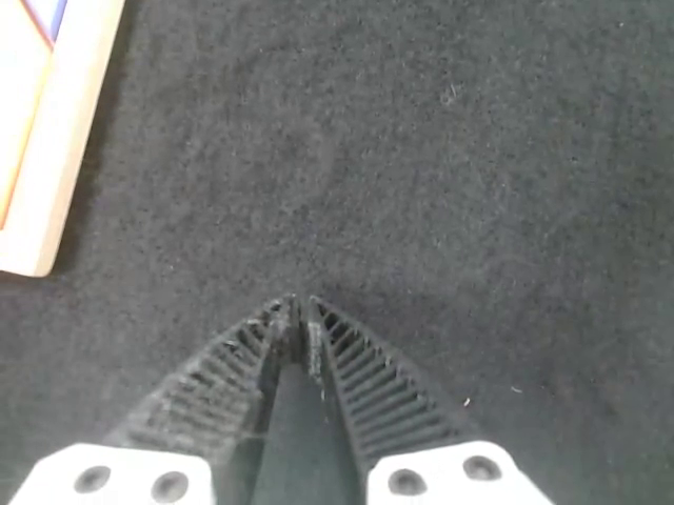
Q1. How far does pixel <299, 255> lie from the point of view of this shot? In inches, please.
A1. 5.3

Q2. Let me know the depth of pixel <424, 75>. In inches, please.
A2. 5.5

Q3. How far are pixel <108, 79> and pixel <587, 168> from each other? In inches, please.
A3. 5.5

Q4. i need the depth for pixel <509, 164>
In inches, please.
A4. 5.4

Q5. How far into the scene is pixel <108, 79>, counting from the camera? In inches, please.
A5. 5.3

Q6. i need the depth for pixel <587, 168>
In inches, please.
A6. 5.5

